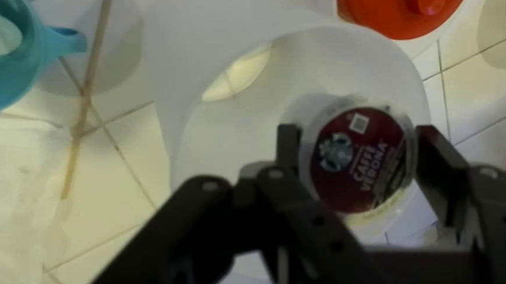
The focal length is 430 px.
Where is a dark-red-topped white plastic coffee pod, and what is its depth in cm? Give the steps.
Pixel: (359, 159)
Edges: (357, 99), (357, 214)
Size in the image = 214 - 99 = 115 px
Real size ≈ 4.3 cm
Depth = focal length × real size / size in the image = 430 × 4.3 / 115 = 16.1 cm
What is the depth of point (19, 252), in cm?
36.9
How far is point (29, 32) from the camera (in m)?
0.292
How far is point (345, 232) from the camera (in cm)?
9.3
